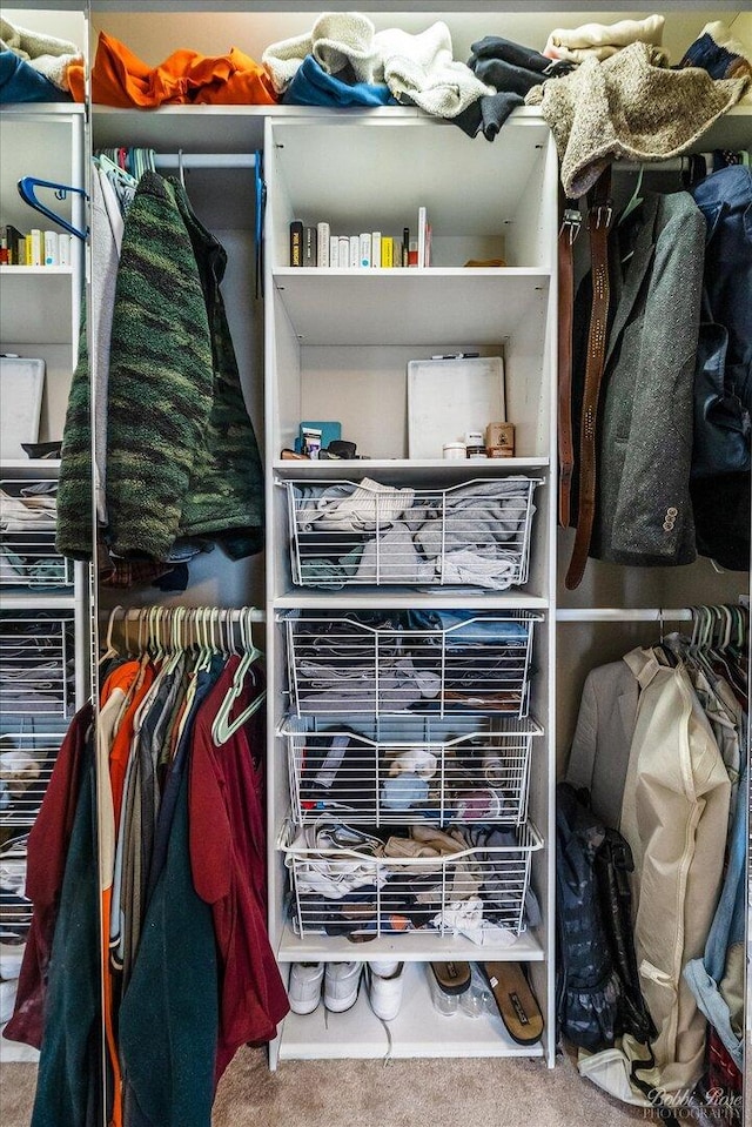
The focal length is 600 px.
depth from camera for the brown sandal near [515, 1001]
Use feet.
4.5

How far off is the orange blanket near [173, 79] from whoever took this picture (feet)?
4.0

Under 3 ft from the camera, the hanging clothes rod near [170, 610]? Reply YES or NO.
NO

